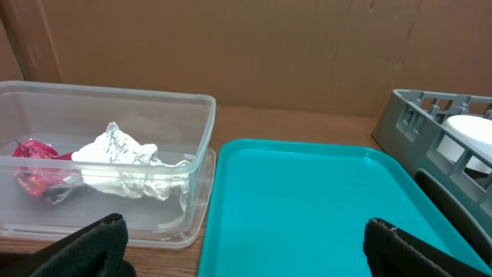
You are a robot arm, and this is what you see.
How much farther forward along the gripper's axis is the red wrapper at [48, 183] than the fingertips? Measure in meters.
about 0.16 meters
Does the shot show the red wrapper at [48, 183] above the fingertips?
yes
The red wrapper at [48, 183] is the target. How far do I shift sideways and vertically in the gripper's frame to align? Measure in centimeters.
22 centimeters left; 10 centimeters down
